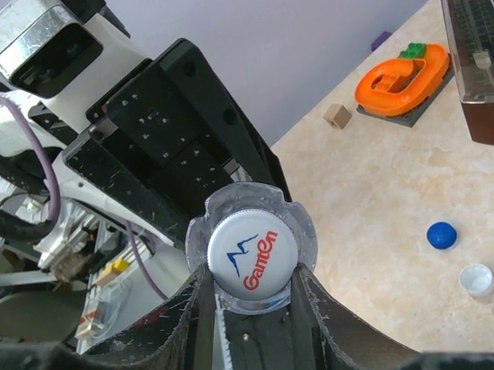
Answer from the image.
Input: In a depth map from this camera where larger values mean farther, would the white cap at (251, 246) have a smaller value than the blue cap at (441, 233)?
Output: Yes.
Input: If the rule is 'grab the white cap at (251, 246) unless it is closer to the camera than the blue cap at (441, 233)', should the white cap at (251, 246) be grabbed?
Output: No.
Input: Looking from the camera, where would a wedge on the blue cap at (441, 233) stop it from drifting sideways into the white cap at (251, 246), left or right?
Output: Left.
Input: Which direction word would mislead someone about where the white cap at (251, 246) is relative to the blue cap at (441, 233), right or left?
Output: Right.
